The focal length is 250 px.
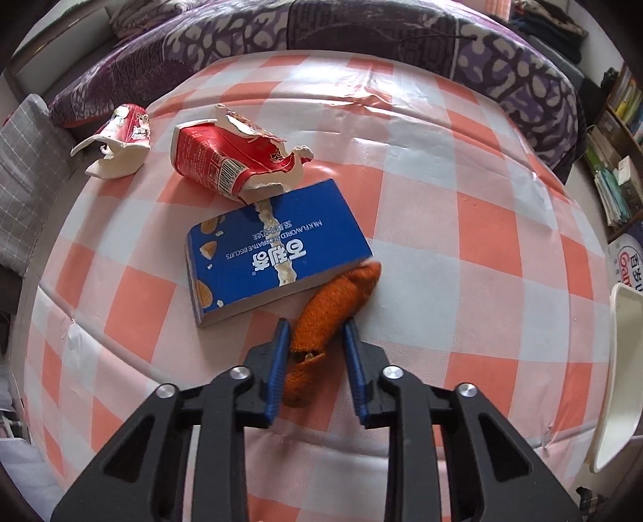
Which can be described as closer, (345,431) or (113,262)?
(345,431)

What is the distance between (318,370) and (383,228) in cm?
9.0

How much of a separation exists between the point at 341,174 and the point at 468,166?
0.11m

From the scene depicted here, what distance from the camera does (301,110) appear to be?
183 millimetres

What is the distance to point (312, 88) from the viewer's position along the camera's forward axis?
195 millimetres

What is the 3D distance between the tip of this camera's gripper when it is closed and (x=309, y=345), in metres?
0.02

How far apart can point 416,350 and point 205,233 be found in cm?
13.4

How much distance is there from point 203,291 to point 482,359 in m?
0.16

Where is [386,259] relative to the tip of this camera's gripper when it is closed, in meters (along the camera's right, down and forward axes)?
(0.040, -0.038, 0.008)

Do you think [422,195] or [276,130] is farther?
[276,130]

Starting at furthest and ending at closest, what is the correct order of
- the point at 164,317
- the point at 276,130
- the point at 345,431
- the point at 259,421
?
the point at 276,130 > the point at 164,317 > the point at 345,431 > the point at 259,421

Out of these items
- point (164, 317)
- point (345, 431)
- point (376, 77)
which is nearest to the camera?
point (345, 431)

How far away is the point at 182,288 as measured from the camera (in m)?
0.14

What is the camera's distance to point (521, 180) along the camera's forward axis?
156 millimetres

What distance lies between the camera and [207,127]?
5.51 inches

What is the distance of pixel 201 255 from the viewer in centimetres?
12.7

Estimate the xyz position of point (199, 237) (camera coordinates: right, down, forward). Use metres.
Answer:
(-0.068, -0.017, 0.132)

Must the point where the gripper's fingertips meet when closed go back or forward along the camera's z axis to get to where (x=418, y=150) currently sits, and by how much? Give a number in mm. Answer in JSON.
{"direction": "forward", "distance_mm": 35}

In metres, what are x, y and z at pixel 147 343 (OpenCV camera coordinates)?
(-0.109, 0.050, 0.127)

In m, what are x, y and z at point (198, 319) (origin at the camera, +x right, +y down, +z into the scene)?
(-0.066, 0.030, 0.125)

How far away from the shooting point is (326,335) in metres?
0.11

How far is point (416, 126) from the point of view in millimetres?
173

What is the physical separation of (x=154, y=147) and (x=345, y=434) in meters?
0.29

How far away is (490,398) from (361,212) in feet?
0.47

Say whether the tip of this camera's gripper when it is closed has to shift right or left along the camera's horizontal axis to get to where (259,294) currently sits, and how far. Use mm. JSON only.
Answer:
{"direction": "left", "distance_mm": 28}

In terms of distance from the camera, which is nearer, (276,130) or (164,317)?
(164,317)

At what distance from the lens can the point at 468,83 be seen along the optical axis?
24.3 cm
